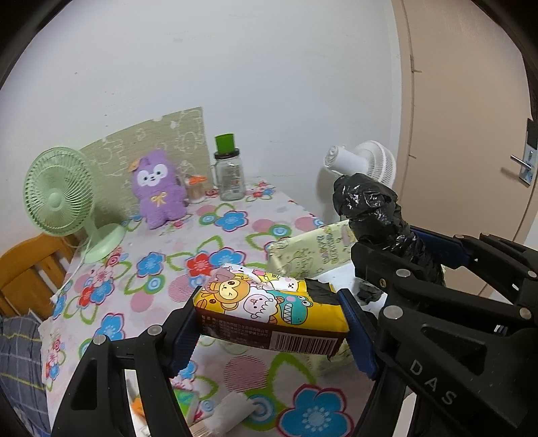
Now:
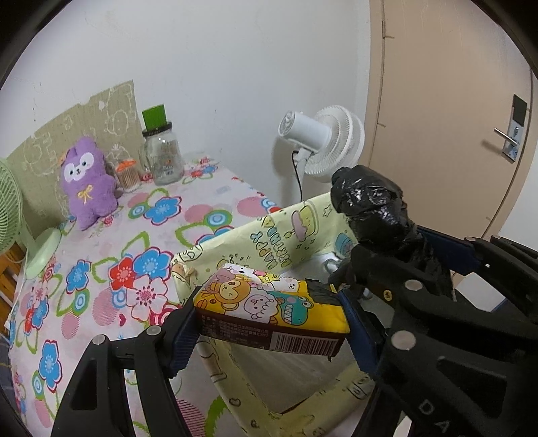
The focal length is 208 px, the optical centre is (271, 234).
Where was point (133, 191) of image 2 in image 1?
[199, 203]
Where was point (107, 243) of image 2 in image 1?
[180, 241]
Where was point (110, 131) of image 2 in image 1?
[180, 148]
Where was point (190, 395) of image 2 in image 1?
[258, 351]
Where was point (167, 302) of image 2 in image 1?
hidden
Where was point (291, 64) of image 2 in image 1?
[334, 101]
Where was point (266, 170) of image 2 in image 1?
[310, 196]
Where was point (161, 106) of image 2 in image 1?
[231, 134]
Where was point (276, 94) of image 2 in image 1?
[321, 129]
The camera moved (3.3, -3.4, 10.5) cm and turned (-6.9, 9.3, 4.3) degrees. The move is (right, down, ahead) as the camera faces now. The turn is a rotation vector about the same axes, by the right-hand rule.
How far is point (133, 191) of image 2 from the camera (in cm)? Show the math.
Match in image 1: (199, 203)
Lens distortion: too large to triangulate
Depth by eye ≈ 43.6 cm
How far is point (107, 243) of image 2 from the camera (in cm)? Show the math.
Match in image 1: (180, 241)
Lens distortion: too large to triangulate
Depth by eye ≈ 30.3 cm
